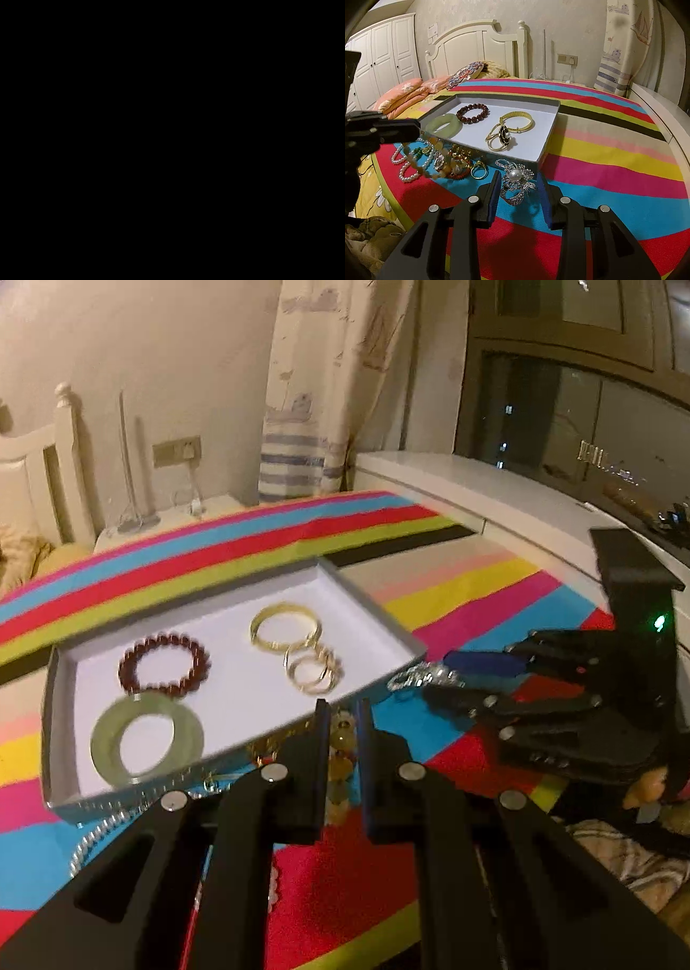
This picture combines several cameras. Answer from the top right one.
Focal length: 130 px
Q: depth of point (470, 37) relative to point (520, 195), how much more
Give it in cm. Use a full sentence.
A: Subtracting the depth of point (520, 195) from that of point (470, 37) gives 89.2 cm.
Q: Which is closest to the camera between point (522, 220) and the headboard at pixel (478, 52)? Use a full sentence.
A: Comparing point (522, 220) and the headboard at pixel (478, 52), the smaller distance from the camera belongs to point (522, 220).
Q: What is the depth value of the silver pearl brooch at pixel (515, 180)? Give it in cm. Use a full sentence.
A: The silver pearl brooch at pixel (515, 180) is at a depth of 11.5 cm.
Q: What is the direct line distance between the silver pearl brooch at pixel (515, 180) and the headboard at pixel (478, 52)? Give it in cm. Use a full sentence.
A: The 3D distance between the silver pearl brooch at pixel (515, 180) and the headboard at pixel (478, 52) comes to 145.2 cm.
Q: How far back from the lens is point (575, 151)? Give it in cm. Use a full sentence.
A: From where the picture was taken, point (575, 151) is about 18.9 cm away.
